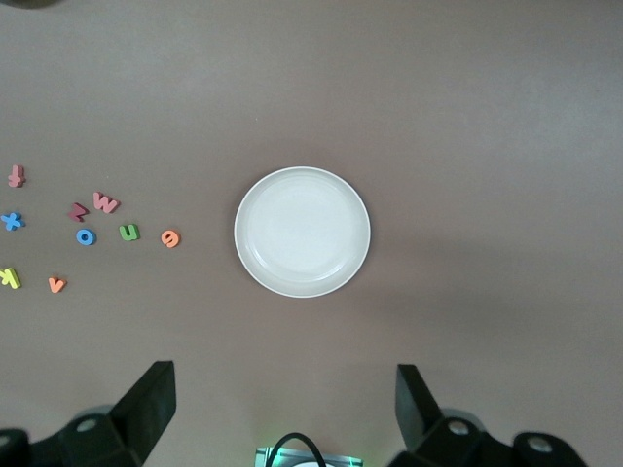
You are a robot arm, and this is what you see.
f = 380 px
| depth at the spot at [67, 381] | 647 millimetres |
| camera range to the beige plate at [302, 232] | 572 millimetres |
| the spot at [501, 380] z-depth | 637 millimetres |
